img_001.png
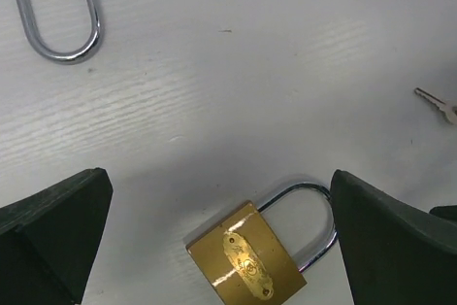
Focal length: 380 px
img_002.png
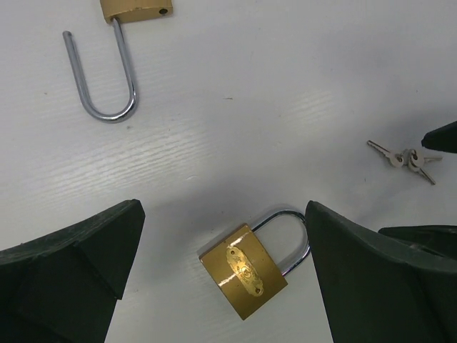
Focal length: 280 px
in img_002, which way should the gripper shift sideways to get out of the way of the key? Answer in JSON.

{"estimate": "left"}

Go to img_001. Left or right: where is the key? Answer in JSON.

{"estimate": "right"}

